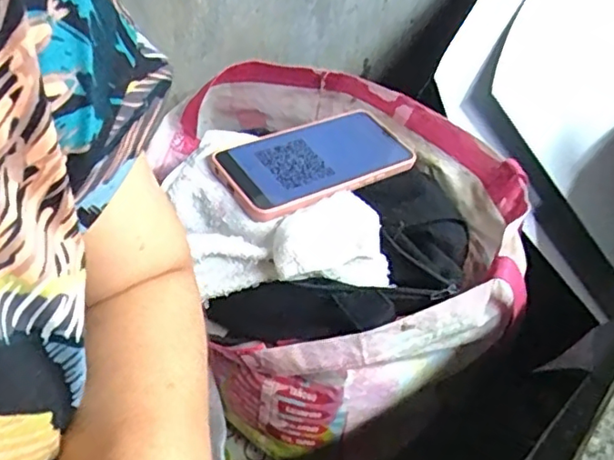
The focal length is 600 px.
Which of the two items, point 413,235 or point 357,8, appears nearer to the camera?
point 413,235

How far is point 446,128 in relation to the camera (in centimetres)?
56.3

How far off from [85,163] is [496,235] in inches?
15.21

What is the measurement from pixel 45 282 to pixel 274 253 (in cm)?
21.9

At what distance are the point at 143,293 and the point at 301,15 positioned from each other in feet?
1.941

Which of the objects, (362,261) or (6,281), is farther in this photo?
(362,261)

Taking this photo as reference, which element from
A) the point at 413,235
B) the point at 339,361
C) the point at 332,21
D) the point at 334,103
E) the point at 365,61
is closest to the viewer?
the point at 339,361

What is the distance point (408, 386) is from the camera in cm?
44.8

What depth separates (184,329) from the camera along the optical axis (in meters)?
0.278

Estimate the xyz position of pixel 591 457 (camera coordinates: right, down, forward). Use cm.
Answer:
(12.6, 10.2, 27.6)

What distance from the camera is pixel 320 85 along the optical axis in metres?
0.599

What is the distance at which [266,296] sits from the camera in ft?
1.388

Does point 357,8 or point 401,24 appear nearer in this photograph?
point 357,8

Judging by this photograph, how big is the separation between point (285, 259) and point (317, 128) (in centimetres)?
16.1

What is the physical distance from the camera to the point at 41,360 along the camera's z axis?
219 mm

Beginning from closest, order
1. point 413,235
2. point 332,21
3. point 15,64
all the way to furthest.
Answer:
point 15,64
point 413,235
point 332,21

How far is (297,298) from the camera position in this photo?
16.41 inches

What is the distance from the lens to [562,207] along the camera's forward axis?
819 mm

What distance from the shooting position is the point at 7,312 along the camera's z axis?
205mm

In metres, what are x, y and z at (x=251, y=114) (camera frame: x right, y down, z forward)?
(-0.059, -0.123, 0.631)

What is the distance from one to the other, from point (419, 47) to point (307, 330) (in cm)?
74.5

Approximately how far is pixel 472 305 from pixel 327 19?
0.518m

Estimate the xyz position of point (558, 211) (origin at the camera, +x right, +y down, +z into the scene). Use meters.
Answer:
(0.334, -0.025, 0.823)
